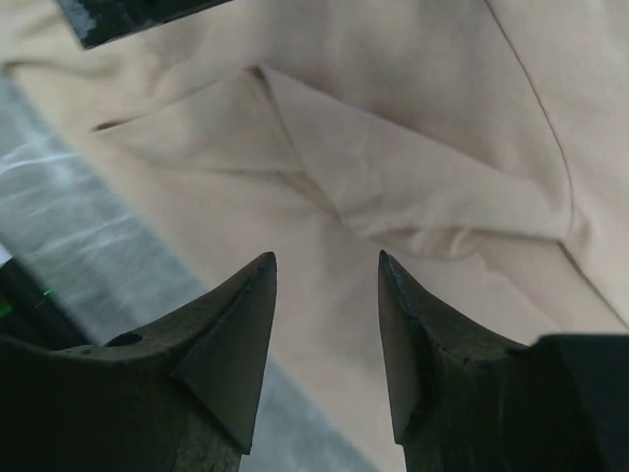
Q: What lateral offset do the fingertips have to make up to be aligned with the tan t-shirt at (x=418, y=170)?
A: 4.2 cm to the right
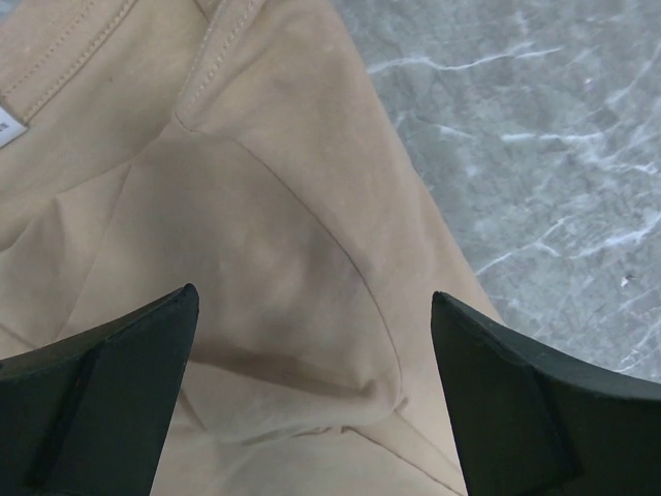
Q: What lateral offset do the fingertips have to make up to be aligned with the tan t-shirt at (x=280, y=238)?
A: 1.9 cm to the left
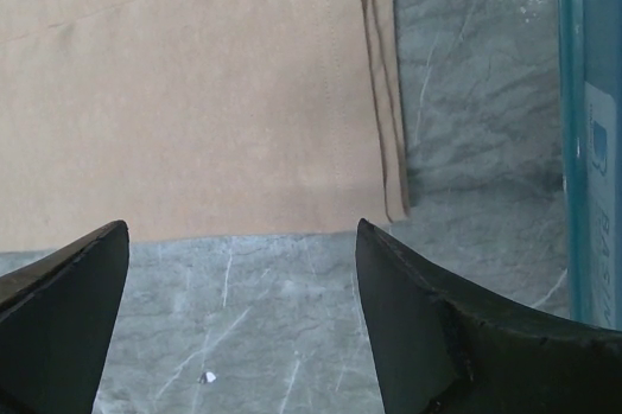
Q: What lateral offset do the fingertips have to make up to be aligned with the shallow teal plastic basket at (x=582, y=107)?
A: 9.3 cm to the right
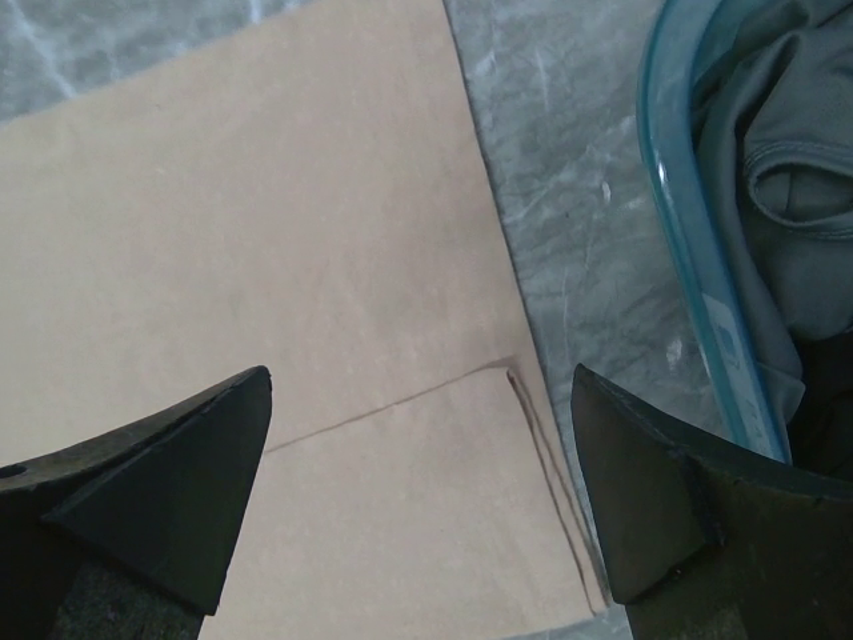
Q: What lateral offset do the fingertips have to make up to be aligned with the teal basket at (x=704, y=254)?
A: 9.0 cm to the right
